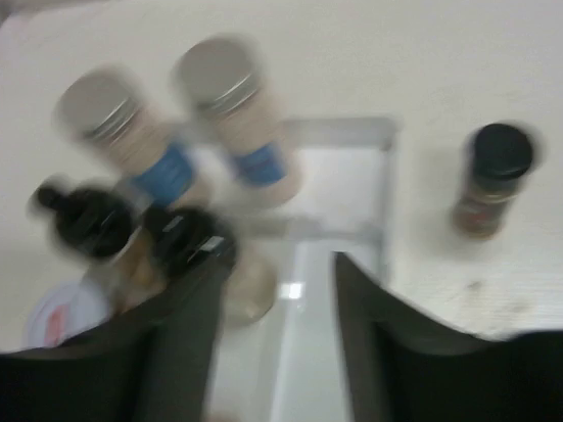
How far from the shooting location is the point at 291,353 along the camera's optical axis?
314 mm

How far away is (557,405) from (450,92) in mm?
401

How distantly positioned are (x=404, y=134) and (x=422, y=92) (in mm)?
53

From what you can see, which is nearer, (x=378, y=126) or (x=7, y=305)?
(x=378, y=126)

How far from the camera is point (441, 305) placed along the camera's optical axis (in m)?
0.30

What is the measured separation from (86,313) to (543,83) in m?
0.42

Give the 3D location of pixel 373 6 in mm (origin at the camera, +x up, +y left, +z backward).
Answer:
(237, -107, -461)

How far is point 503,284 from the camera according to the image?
297 mm

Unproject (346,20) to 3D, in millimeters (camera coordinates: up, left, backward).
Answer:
(220, -76, -462)

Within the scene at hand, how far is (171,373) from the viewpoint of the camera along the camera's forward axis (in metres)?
0.09

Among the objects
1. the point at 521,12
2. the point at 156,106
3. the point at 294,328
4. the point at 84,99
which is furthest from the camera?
the point at 156,106

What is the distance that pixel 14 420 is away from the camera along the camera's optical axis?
4.4cm

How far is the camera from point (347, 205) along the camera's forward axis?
0.35 m

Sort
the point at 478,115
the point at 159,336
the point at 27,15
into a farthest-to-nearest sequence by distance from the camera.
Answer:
1. the point at 27,15
2. the point at 478,115
3. the point at 159,336

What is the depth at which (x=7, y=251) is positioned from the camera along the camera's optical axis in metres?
0.45

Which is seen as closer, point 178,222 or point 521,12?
point 178,222

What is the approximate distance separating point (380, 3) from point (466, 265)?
1.054ft

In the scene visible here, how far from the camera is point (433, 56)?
1.331ft

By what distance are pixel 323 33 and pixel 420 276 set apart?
0.994 feet

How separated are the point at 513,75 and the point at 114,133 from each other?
0.35 m

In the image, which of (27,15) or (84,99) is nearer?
(84,99)

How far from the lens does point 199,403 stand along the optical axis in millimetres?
111

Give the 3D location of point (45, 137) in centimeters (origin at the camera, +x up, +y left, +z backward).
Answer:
(9.3, 30.0, -51.4)
